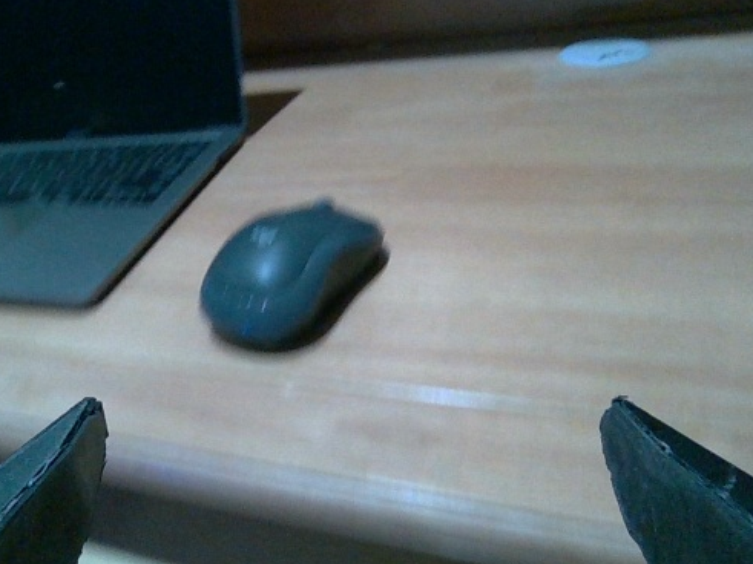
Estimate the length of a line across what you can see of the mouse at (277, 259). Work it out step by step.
Actual size ≈ 5.2 cm
Edges: (244, 226), (328, 310)
Size in pixels = √((328 - 244)² + (310 - 226)²) = 119 px
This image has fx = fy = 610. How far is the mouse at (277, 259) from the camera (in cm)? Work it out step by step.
Depth = focal length · actual size / size in pixels = 610 · 5.2 / 119 = 26.7 cm
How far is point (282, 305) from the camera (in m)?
0.248
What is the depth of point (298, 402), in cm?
23.2
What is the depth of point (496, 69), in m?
0.517
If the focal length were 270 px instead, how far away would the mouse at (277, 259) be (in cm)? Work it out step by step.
Depth = focal length · actual size / size in pixels = 270 · 5.2 / 119 = 11.8 cm
